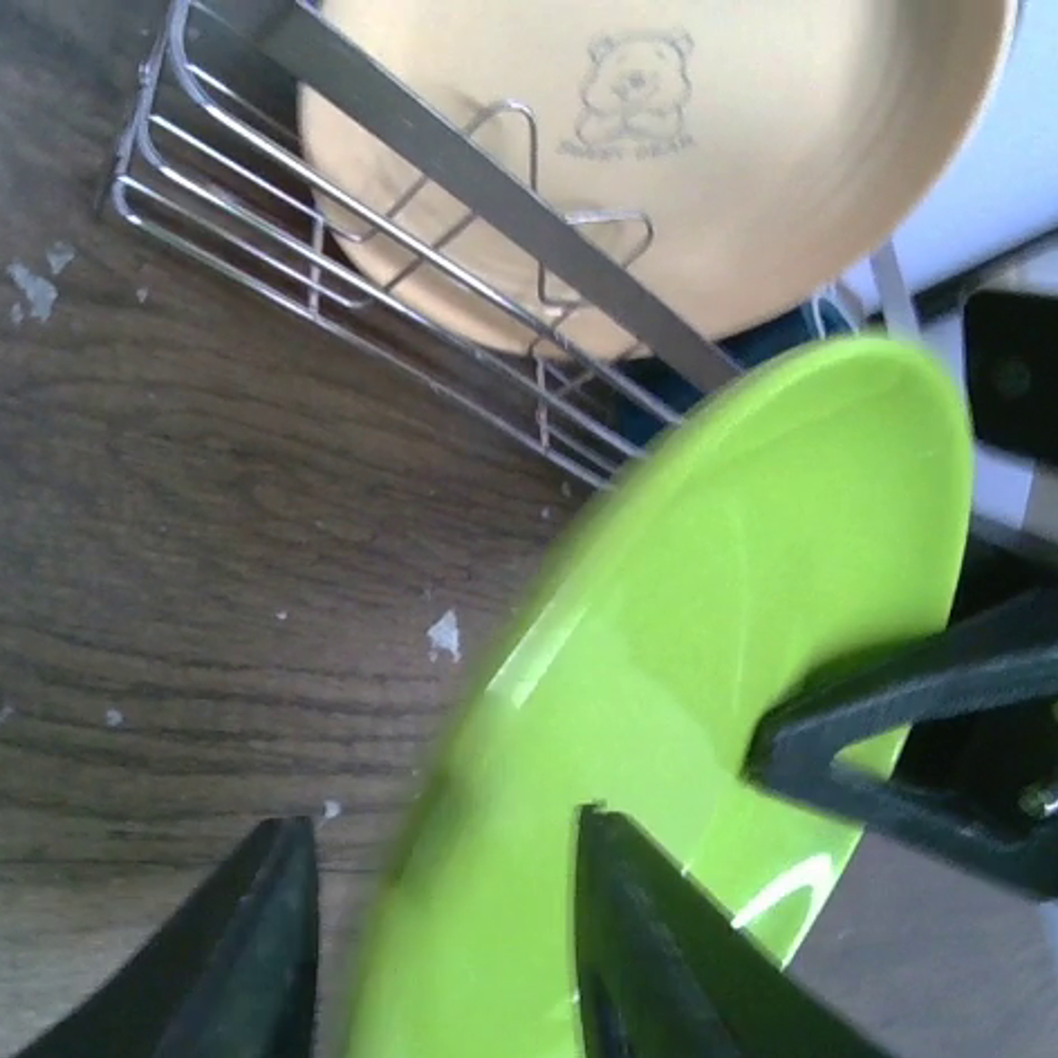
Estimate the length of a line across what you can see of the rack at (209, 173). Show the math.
Actual size ≈ 9.8 cm
Edges: (363, 350), (503, 102)
Apparent size = √((503 − 363)² + (350 − 102)²) = 285 px
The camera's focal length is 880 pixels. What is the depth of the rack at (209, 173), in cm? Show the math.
Distance from the camera = focal length × actual size ÷ apparent size = 880 × 9.8 ÷ 285 = 30.3 cm
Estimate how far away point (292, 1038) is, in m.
0.08
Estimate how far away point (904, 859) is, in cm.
50.6
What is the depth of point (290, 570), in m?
0.27
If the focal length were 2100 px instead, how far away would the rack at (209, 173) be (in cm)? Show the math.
Distance from the camera = focal length × actual size ÷ apparent size = 2100 × 9.8 ÷ 285 = 72.2 cm
